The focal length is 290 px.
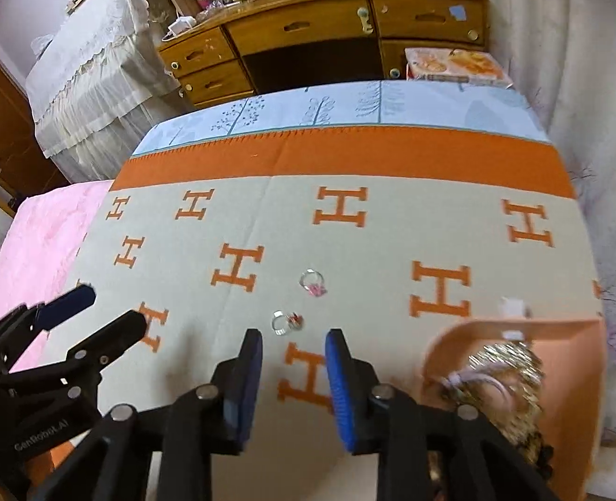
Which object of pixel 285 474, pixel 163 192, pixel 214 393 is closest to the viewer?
pixel 214 393

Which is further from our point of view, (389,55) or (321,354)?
(389,55)

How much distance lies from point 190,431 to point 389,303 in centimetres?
17.0

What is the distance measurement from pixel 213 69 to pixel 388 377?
116.3cm

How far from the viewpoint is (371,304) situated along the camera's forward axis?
20.4 centimetres

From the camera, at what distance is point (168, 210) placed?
327 mm

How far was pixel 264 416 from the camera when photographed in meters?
0.181

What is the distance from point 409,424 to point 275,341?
0.158 m

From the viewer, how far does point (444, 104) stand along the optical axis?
295 mm

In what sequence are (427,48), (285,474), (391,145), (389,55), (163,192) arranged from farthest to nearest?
(389,55) → (427,48) → (163,192) → (391,145) → (285,474)

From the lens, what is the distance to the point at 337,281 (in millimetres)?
221

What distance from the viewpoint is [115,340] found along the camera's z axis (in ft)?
0.411

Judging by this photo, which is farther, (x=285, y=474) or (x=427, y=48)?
(x=427, y=48)

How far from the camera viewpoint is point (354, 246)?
9.14 inches

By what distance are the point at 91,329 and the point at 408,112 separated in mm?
470

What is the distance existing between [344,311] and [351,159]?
158mm

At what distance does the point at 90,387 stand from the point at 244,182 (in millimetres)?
259

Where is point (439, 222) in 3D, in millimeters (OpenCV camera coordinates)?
(110, -24, 221)

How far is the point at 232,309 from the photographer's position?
0.233 meters

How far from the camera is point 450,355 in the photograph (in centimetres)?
16.2

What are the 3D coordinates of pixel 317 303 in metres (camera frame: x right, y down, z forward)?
(0.007, 0.040, 0.216)

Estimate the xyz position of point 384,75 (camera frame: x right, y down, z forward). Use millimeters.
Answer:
(262, -587, 808)
